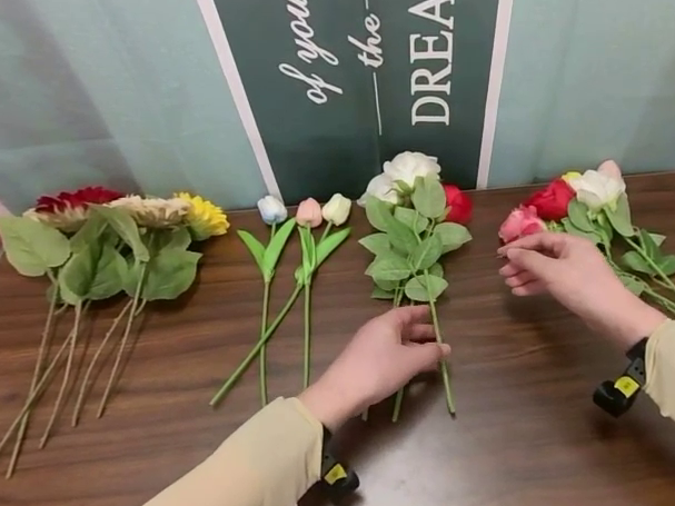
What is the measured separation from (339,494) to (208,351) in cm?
23.5

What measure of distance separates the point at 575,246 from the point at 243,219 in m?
0.445

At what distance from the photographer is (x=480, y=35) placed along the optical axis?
53.4 centimetres

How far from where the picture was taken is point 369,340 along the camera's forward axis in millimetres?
459

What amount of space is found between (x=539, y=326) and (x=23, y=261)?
614mm

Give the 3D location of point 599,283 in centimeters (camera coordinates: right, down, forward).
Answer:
(22.8, 3.1, 42.2)

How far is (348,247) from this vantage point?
2.208 ft

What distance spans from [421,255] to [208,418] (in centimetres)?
29.2

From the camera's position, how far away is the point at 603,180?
62.7 cm

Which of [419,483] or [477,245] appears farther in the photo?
[477,245]

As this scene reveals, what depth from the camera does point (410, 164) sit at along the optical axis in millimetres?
631

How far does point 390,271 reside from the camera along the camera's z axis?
588 mm

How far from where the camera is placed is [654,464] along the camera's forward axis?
0.456 meters

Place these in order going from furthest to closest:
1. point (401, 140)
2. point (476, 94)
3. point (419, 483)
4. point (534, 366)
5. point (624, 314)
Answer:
point (401, 140) > point (476, 94) > point (534, 366) > point (419, 483) > point (624, 314)

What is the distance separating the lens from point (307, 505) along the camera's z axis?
0.469 m

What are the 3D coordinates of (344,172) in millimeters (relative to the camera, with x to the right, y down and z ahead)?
(11, -121, 690)

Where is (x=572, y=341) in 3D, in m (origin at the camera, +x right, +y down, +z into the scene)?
(0.261, 0.110, 0.545)

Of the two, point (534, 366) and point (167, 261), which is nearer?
point (534, 366)

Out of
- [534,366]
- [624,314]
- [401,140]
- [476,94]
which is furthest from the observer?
[401,140]

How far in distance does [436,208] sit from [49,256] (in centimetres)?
47.6

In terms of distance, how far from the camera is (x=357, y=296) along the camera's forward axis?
629mm

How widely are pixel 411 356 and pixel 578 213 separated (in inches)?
13.09

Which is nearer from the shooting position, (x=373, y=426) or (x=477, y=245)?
(x=373, y=426)
